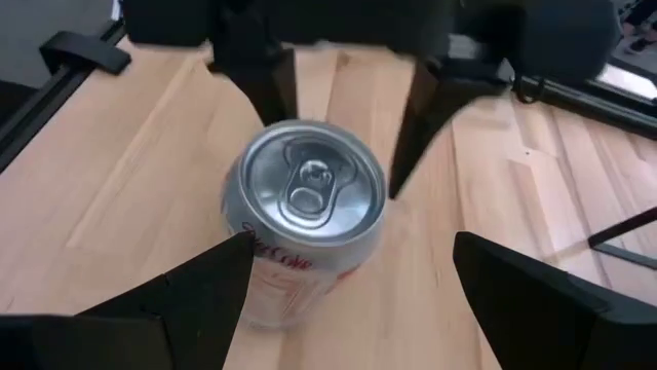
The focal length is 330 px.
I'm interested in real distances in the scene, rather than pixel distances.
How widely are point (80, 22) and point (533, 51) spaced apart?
0.374 metres

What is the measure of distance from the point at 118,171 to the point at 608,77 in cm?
70.0

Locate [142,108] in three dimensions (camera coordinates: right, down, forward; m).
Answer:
(-0.146, -0.063, 0.262)

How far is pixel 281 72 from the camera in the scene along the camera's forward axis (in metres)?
0.149

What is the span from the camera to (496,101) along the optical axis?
0.413m

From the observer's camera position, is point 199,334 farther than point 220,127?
No

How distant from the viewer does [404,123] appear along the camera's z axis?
172 millimetres

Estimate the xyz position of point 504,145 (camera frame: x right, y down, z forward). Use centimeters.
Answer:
(19.7, -4.6, 36.6)

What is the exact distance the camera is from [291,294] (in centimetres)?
13.9

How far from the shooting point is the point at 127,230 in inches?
8.23

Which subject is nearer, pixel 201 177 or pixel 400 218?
pixel 201 177

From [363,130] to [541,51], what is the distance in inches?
7.92

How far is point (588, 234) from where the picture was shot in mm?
325

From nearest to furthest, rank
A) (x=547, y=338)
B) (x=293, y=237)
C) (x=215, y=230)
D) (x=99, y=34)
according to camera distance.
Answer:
(x=547, y=338), (x=293, y=237), (x=215, y=230), (x=99, y=34)

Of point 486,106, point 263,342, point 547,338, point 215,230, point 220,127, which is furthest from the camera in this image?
point 486,106

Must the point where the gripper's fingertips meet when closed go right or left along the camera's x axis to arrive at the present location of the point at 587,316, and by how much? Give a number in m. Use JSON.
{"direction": "right", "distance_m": 0.036}

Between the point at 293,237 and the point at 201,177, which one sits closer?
the point at 293,237

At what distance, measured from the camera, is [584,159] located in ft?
1.298

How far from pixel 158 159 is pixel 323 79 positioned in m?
0.180

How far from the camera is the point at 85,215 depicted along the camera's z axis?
207 millimetres

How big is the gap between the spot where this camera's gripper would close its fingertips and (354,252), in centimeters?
1.0

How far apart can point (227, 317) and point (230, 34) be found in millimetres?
107

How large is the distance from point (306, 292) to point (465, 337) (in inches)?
6.10

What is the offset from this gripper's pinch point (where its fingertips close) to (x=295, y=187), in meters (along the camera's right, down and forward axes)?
(-0.022, -0.018, 0.009)

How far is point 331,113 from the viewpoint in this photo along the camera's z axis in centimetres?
31.7

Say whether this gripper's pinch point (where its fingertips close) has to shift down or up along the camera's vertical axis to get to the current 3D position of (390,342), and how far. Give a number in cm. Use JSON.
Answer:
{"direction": "down", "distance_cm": 8.2}

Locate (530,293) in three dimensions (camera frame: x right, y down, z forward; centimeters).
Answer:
(4.4, 2.3, 7.2)
